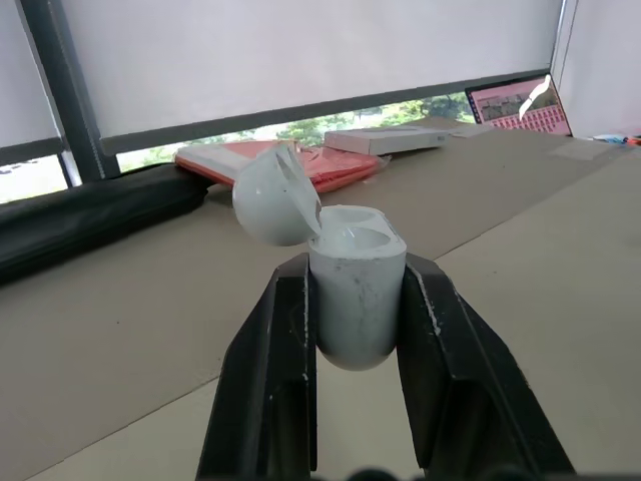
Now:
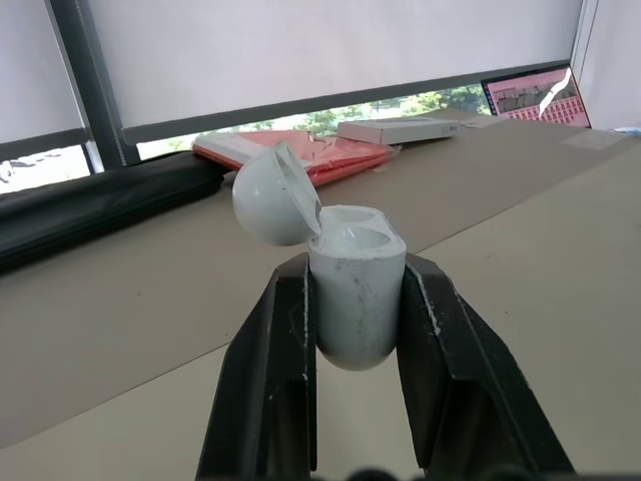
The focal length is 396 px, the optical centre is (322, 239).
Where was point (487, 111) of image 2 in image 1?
[469, 118]
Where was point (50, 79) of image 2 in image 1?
[22, 86]
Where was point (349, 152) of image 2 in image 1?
[336, 164]
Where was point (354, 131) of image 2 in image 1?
[341, 141]
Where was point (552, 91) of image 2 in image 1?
[531, 98]
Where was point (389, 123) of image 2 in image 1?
[376, 133]
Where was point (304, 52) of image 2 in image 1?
[289, 60]
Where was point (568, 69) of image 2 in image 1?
[548, 77]
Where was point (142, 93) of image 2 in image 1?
[121, 101]
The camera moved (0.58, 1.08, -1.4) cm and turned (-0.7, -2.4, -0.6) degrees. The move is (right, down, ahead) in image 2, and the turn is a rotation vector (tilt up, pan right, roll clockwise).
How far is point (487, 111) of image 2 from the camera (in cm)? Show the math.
In image 1: (469, 118)
Lens distortion: small
With the camera's turn undone = (469, 118) rotated by (0.7, 2.4, 0.6) degrees = (490, 112)
Shift in x = 490 - 487 = 3 px, too small to triangulate
Estimated depth ~ 94.6 cm
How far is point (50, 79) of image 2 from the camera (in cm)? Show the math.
In image 1: (22, 86)
Lens distortion: small
With the camera's turn undone = (22, 86) rotated by (0.7, 2.4, 0.6) degrees = (48, 82)
Shift in y = 82 - 79 = 3 px, too small to triangulate
Estimated depth ~ 60.9 cm
